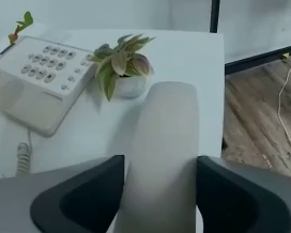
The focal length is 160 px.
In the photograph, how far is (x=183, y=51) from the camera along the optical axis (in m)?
0.27

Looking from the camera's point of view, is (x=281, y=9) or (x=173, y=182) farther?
(x=281, y=9)

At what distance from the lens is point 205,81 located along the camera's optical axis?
0.729 ft

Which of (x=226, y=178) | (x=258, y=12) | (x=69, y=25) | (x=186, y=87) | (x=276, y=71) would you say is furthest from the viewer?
(x=276, y=71)

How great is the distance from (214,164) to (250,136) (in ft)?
3.22

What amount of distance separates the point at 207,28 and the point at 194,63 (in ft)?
2.53

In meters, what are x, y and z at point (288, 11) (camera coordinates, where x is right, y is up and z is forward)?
(1.043, 0.721, 0.737)

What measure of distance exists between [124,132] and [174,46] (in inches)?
7.53

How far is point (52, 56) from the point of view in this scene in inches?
10.03

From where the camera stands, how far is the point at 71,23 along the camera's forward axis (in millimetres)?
682

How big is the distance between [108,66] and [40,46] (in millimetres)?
201

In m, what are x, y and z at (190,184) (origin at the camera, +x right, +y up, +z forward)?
(0.027, -0.043, 0.098)

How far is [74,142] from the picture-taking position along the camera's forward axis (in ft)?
0.66

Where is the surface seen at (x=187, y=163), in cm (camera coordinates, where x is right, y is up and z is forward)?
(2.6, -3.0, 10.2)

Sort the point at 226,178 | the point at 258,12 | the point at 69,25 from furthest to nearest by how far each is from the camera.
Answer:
1. the point at 258,12
2. the point at 69,25
3. the point at 226,178

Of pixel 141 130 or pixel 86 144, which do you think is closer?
pixel 141 130

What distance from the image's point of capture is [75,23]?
0.69 m

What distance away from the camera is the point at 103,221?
89mm

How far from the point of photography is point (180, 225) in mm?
90

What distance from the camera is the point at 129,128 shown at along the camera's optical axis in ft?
0.66

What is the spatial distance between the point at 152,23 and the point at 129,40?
69.6 centimetres

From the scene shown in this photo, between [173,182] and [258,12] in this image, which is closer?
[173,182]

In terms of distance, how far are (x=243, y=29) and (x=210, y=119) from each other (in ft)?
3.39
